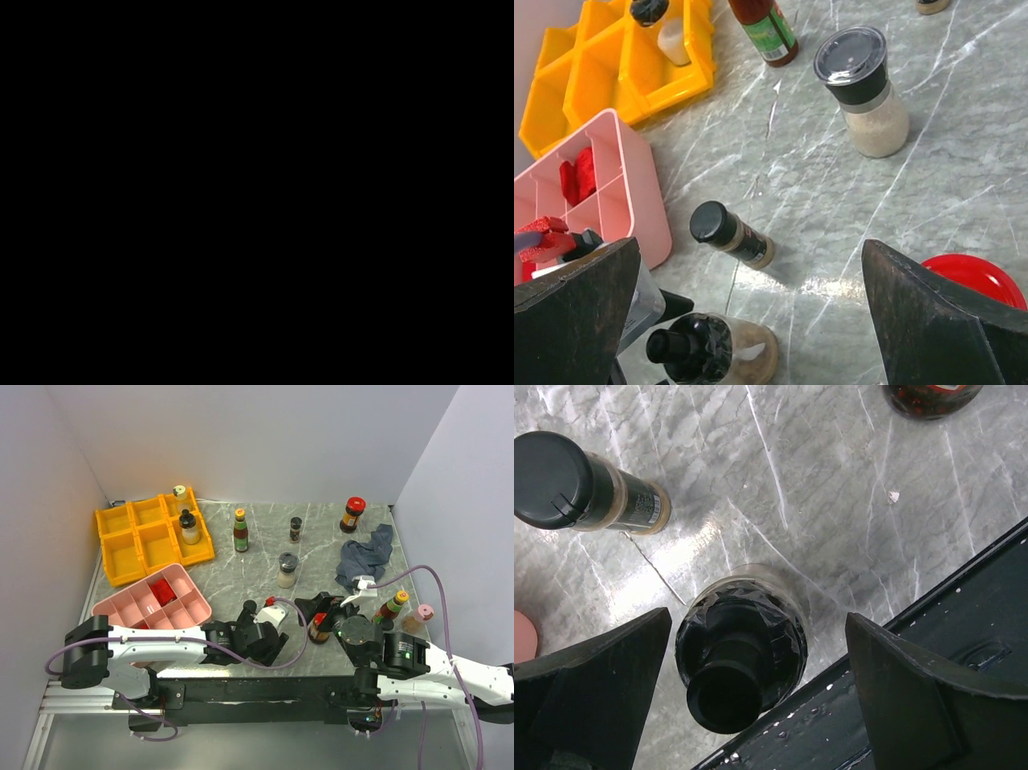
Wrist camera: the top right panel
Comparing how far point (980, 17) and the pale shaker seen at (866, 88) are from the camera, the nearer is the pale shaker seen at (866, 88).
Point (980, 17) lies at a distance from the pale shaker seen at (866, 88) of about 0.22 meters.
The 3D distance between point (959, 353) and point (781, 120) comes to 0.45 meters.
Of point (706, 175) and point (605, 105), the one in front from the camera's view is point (706, 175).
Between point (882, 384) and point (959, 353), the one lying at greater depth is point (882, 384).
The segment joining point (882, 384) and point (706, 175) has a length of 0.33 meters.
